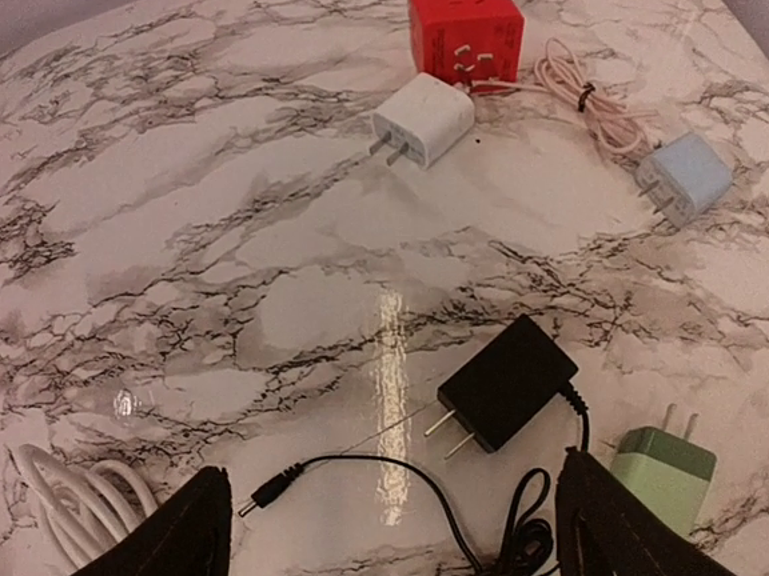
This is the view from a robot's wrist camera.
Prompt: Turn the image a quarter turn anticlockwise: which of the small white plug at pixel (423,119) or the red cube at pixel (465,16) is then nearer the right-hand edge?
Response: The small white plug.

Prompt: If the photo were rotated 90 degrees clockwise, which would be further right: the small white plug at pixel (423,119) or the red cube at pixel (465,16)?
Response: The red cube.

